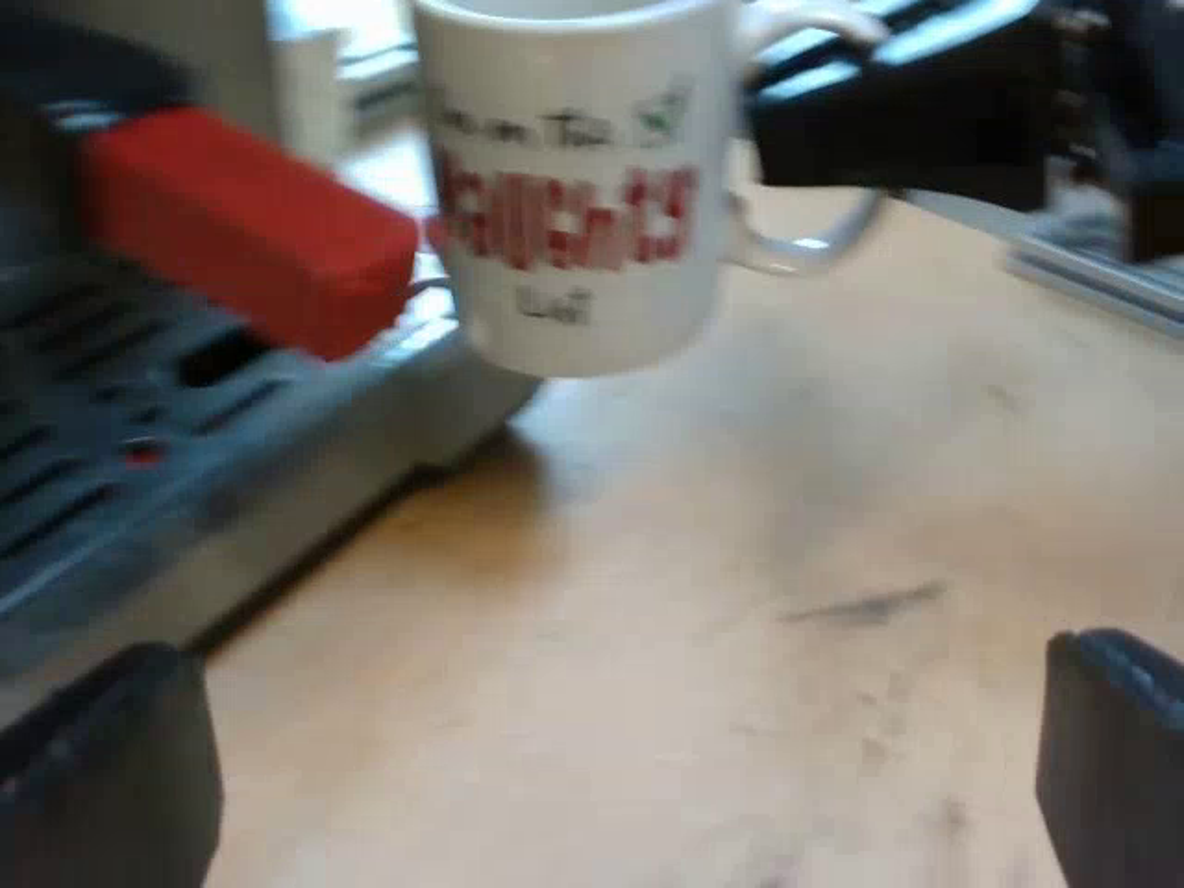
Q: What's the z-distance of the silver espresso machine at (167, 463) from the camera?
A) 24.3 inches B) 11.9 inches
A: B
